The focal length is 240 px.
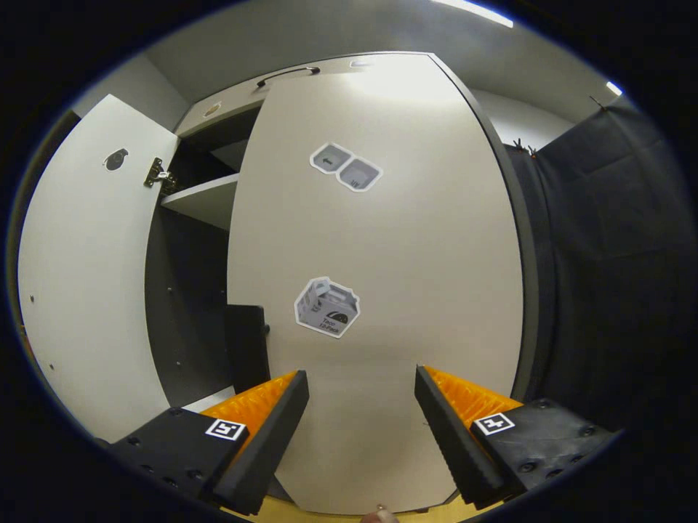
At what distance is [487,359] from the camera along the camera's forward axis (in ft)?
0.445

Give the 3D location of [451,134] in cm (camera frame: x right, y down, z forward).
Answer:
(9.1, -13.0, 16.5)

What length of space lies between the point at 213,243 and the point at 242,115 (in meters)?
0.303

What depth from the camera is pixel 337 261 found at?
5.97 inches

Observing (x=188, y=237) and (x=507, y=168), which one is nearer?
(x=507, y=168)

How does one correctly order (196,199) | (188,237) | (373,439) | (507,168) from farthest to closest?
1. (188,237)
2. (196,199)
3. (507,168)
4. (373,439)

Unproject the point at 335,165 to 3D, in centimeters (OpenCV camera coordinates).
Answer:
(-1.0, -8.2, 16.3)

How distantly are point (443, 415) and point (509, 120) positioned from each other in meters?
1.599

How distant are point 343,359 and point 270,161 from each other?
179mm

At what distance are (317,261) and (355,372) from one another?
3.54 inches

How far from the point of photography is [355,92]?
17.9 centimetres

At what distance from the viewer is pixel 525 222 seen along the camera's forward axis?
0.146 meters

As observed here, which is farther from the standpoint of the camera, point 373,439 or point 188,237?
point 188,237

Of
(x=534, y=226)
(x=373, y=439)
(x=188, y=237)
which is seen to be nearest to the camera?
(x=373, y=439)

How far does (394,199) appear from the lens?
157 millimetres

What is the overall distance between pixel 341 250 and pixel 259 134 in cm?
14.8

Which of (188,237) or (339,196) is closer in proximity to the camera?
(339,196)

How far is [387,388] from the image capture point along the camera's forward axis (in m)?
0.138

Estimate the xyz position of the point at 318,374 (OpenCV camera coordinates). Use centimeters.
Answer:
(-2.2, 8.8, 14.2)

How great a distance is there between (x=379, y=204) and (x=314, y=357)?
12.7 cm

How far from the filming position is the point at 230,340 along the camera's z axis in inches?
4.94

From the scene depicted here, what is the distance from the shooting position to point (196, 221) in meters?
0.389

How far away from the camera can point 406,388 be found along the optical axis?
0.138 metres
